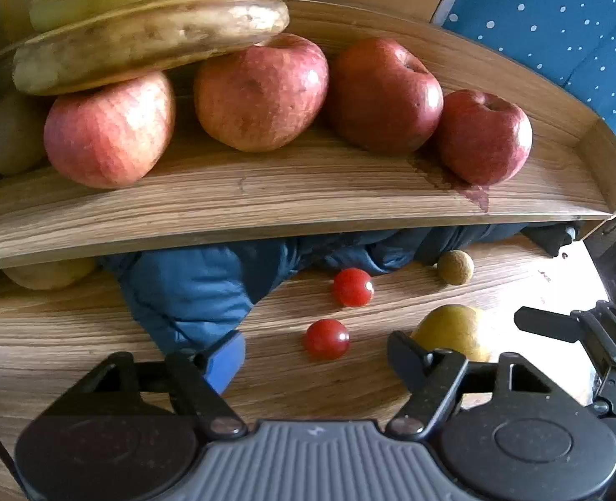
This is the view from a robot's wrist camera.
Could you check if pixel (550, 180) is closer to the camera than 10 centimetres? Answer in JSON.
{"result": false}
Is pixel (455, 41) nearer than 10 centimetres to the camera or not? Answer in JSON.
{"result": false}
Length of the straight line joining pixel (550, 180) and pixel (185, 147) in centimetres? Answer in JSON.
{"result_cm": 30.0}
